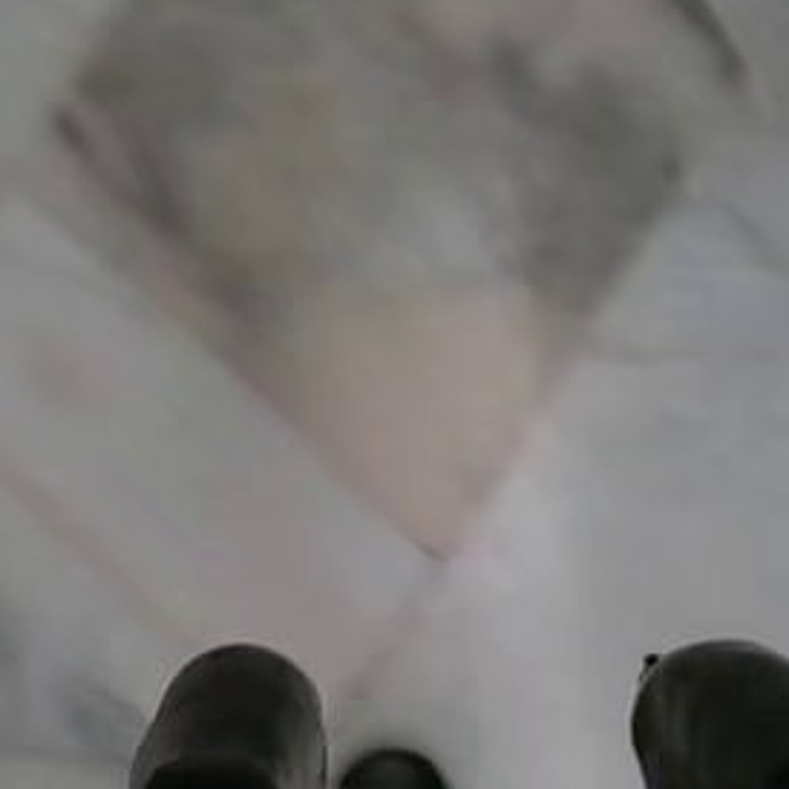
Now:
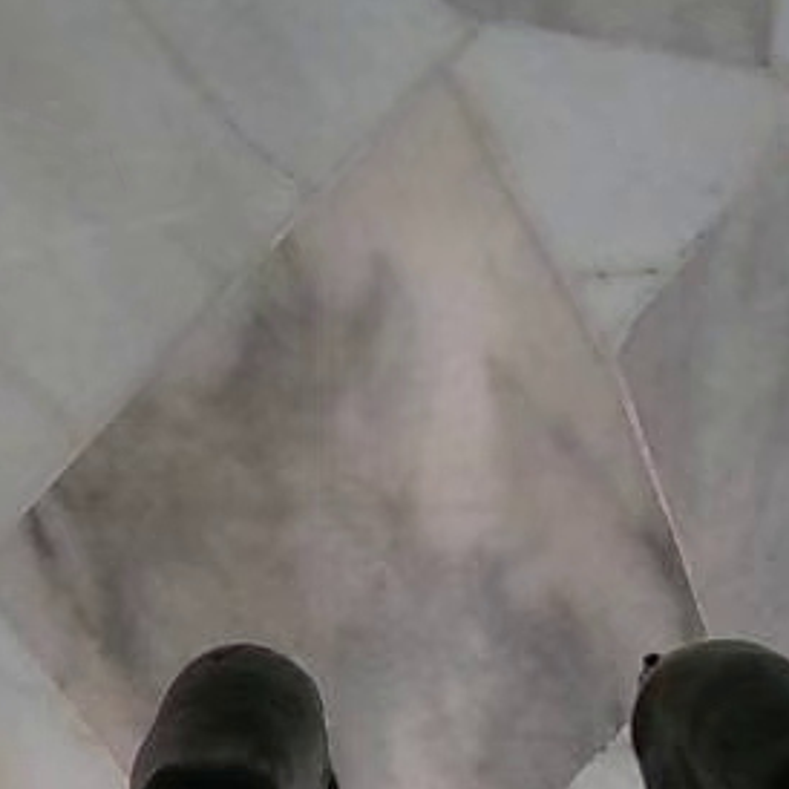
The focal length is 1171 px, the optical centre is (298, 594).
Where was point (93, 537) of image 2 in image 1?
[120, 118]
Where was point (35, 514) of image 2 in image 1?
[61, 111]
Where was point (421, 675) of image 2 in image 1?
[468, 177]
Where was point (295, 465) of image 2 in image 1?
[303, 4]
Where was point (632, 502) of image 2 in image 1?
out of view
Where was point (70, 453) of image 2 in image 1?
[83, 45]
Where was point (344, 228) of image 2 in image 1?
out of view
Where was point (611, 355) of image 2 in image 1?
out of view
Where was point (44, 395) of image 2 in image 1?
out of view
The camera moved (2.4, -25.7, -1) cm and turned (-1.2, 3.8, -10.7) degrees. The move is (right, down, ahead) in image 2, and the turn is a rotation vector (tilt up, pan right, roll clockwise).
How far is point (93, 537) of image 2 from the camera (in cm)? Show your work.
In image 1: (120, 118)
Lens distortion: small
Corrected for the turn = (120, 118) rotated by (1.2, -3.8, 10.7) degrees = (134, 52)
Shift in y = 52 - 537 = -485 px
Pixels from centre = 52 - 594 = -542 px
Depth = (focal length * move down - pixels from centre * move ahead) / shift = (1171 * (-25.7) - (-542) * (-1)) / (-485) = (-30094.7 - 542) / (-485) = -30636.7 / (-485) = 63.2 cm
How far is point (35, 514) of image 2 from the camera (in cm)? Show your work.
In image 1: (61, 111)
Lens distortion: small
Corrected for the turn = (61, 111) rotated by (1.2, -3.8, 10.7) degrees = (76, 32)
Shift in y = 32 - 514 = -482 px
Pixels from centre = 32 - 594 = -562 px
Depth = (focal length * move down - pixels from centre * move ahead) / shift = (1171 * (-25.7) - (-562) * (-1)) / (-482) = (-30094.7 - 562) / (-482) = -30656.7 / (-482) = 63.6 cm
